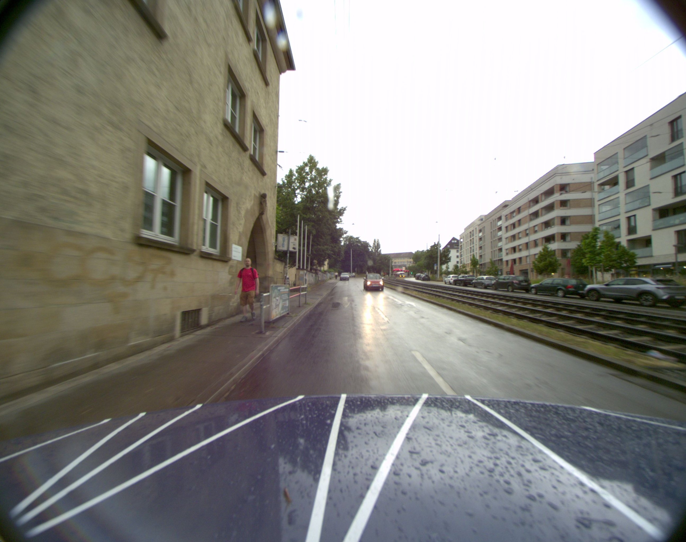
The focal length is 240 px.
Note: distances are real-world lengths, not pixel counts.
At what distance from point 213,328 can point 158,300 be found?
6.93 feet

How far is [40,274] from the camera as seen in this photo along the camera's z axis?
9.03ft

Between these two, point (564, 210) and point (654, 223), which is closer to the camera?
point (654, 223)

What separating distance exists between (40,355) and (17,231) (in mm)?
1390

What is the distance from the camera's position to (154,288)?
4.39 metres

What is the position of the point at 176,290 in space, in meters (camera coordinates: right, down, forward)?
(-3.44, 0.35, 4.93)

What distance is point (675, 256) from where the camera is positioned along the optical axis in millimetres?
24425

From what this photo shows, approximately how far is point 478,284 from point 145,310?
103 feet

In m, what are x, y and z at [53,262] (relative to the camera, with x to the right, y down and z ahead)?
(-3.46, -0.14, 2.86)

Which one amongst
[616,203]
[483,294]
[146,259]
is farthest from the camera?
[616,203]

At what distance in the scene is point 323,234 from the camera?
27927 mm

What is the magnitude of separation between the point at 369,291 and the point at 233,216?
1455 cm

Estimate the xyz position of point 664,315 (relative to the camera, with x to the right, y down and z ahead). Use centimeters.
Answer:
(1343, 177, 1012)

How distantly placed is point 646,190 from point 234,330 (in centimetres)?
4640

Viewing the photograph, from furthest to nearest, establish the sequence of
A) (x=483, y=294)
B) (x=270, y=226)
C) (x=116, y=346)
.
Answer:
(x=483, y=294)
(x=270, y=226)
(x=116, y=346)

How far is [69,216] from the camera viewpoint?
3.01 meters

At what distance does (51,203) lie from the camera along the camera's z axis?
2858 millimetres

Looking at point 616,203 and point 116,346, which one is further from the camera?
point 616,203

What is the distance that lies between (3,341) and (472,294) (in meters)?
20.1

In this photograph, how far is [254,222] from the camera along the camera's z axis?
8.99 m

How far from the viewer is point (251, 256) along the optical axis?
10.7m

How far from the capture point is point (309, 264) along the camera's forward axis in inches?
1149

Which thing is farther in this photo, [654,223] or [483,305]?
[654,223]
